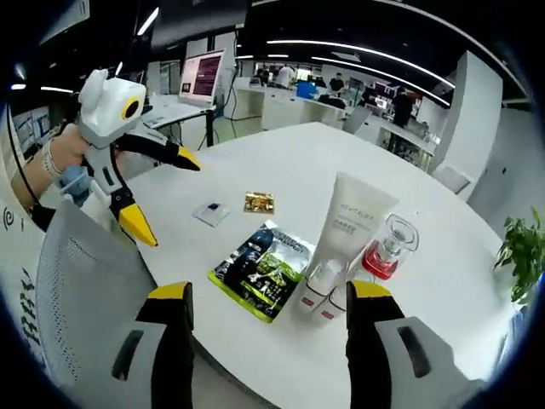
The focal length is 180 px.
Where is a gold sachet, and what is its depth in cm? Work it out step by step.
Pixel: (257, 202)
Edge pixels: (245, 201), (274, 203)
Size in the image = sqrt((274 - 245)^2 + (203 - 201)^2) = 29 px
Actual size ≈ 6.4 cm
Depth = focal length * actual size / size in the image = 180 * 6.4 / 29 = 39.7 cm
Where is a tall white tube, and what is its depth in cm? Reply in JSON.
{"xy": [349, 221], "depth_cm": 15.5}
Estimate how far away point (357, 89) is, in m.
3.866
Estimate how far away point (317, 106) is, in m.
2.418
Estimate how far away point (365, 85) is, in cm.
368.6
